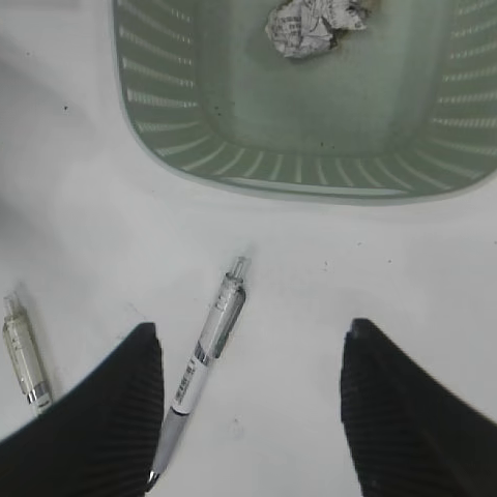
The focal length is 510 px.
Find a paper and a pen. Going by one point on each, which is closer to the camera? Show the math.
Paper: at (303, 28), depth ~ 24.2 cm
Pen: at (18, 331), depth ~ 29.1 cm
Compare the depths: 24.2 < 29.1
Closer to the camera: paper
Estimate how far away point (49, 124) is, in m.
0.280
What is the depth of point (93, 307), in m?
0.294
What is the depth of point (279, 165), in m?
0.234
